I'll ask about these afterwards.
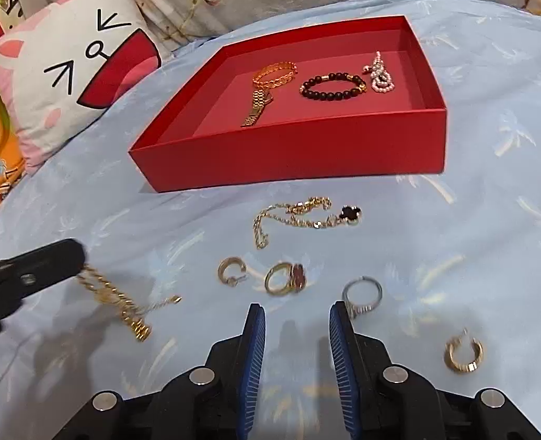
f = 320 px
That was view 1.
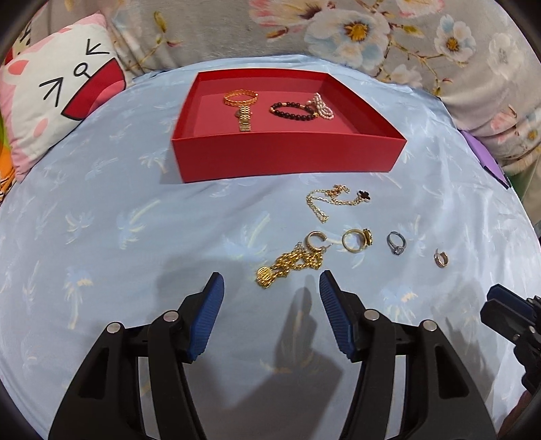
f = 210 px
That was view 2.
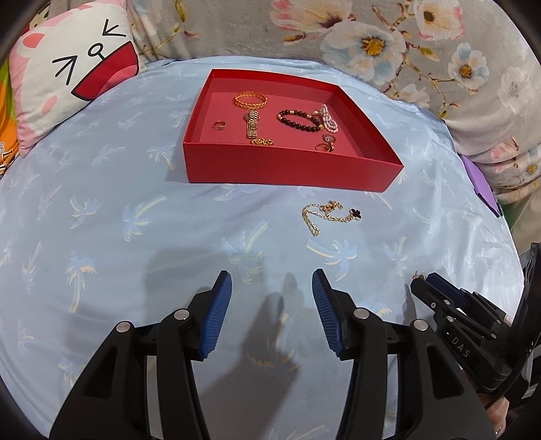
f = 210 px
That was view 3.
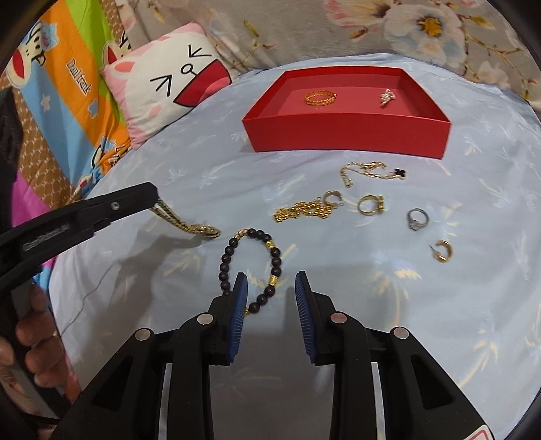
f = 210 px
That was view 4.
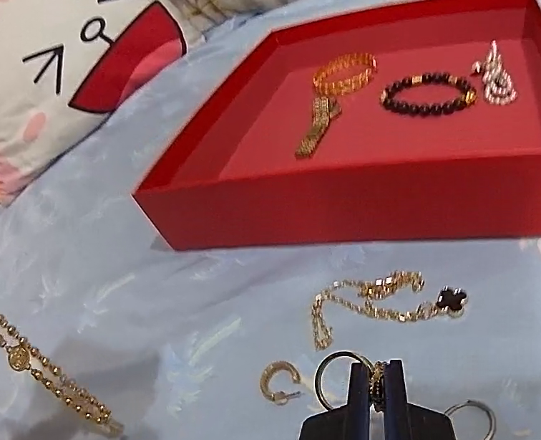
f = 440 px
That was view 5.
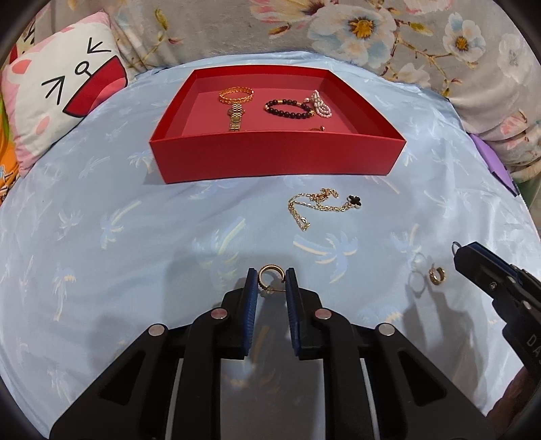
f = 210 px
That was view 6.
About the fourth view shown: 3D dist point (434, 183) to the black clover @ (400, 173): 1.5 inches
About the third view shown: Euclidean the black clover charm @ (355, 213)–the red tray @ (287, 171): 3.4 inches
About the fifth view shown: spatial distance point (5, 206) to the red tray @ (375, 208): 22.4 inches
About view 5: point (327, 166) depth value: 7.5 inches
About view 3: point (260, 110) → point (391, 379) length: 15.3 inches
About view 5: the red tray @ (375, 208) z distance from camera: 7.9 inches
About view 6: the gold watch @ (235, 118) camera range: 9.7 inches
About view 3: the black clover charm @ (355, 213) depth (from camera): 8.4 inches
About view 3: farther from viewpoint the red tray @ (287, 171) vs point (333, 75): Point (333, 75)
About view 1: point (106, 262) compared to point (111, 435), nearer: Point (111, 435)
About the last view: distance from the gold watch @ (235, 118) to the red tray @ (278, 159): 4.7 inches
